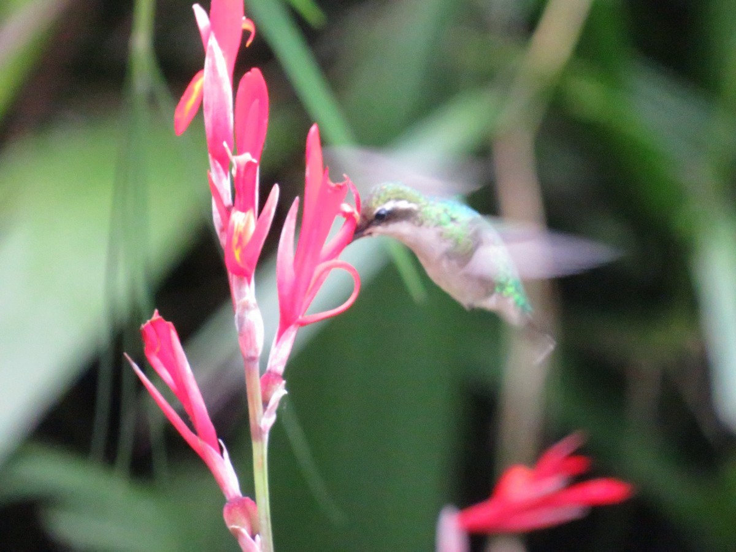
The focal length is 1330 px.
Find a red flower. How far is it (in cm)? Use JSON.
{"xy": [313, 250], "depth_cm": 34.5}
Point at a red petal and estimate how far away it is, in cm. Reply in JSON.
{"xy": [218, 106], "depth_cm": 33.8}
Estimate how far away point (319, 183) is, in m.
0.341
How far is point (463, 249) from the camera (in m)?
0.501
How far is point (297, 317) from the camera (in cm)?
34.0
